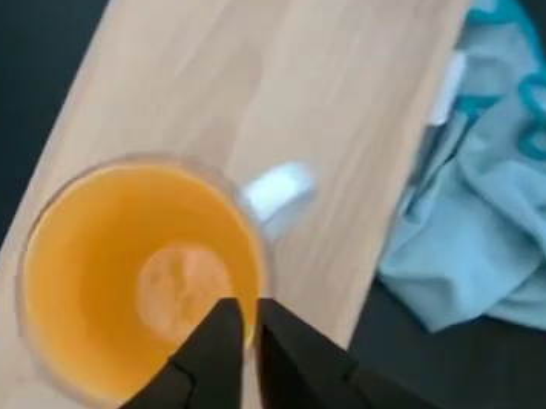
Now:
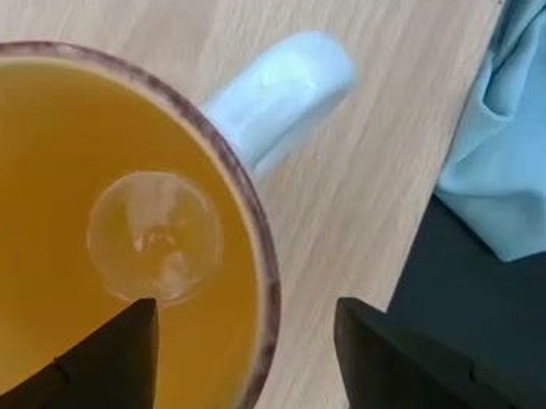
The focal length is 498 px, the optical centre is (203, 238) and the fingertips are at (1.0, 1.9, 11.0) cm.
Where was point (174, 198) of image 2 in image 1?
[200, 265]
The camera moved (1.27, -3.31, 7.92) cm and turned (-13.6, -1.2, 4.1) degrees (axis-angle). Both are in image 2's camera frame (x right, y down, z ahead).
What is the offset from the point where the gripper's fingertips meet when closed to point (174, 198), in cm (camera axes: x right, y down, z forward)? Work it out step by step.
In image 1: (200, 265)
Lens distortion: small
Without the rotation = (200, 265) rotated by (13.6, 1.2, -4.1) degrees = (208, 146)
Shift in y = 146 - 198 = -52 px
Pixels from centre = 146 - 238 = -92 px
Depth = (focal length * move down - pixels from centre * move ahead) / shift = (498 * (-3.31) - (-92) * 7.92) / (-52) = (-1648.38 - (-728.64)) / (-52) = -919.74 / (-52) = 17.7 cm
Right of the camera = (x - centre x) * depth / focal length = (174 - 203) * 17.7 / 498 = -1.0 cm
Down from the camera = (y - centre y) * depth / focal length = (198 - 238) * 17.7 / 498 = -1.4 cm
From the fingertips = (right, down, depth) - fingertips = (-1.0, -1.4, 17.7) - (1.0, 1.9, 11.0) = (-2.0, -3.3, 6.7) cm
Between the fingers? no
